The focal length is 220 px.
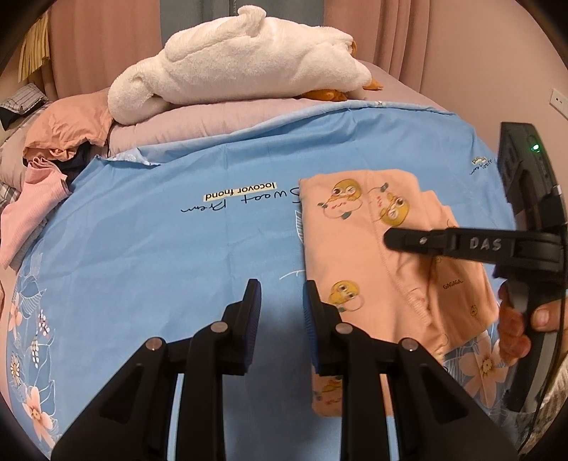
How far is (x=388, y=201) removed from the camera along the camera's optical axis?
0.19m

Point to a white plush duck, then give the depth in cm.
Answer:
(241, 60), 29.1 cm

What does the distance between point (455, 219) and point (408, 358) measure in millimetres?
332

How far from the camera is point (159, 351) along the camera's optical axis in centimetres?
6.1

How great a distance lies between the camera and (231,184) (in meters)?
0.32

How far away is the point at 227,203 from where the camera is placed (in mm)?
292

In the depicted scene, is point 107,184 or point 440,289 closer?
point 440,289

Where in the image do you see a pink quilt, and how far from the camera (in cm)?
(213,120), 35.2 cm

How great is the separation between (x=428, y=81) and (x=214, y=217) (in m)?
1.52

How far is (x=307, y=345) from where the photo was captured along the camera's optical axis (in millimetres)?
179

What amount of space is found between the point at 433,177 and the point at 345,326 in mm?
399

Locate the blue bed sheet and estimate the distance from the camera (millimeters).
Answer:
(177, 255), 238 millimeters

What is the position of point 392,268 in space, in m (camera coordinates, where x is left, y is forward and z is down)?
(-0.083, 0.151, 0.028)

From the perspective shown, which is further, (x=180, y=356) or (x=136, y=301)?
(x=136, y=301)

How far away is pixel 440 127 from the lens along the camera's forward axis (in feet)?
1.32

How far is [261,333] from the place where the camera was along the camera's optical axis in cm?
18.7

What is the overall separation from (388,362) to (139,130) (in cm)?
51.8

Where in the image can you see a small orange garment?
(359, 248)

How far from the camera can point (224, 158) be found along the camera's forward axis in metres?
0.33

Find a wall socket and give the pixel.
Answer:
(559, 101)

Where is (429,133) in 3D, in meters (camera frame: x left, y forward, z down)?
(-0.339, 0.390, -0.232)

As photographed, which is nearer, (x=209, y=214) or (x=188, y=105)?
(x=209, y=214)
